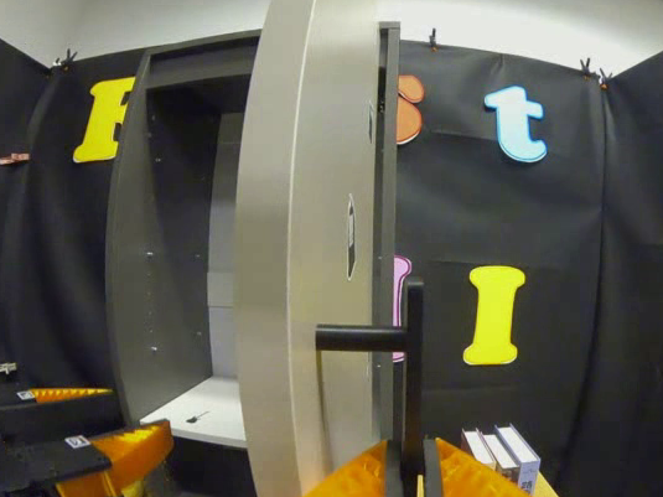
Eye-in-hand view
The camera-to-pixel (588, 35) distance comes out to 1.13 m.
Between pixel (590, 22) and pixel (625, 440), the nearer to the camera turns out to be pixel (625, 440).
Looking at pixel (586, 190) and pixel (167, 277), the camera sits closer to pixel (167, 277).
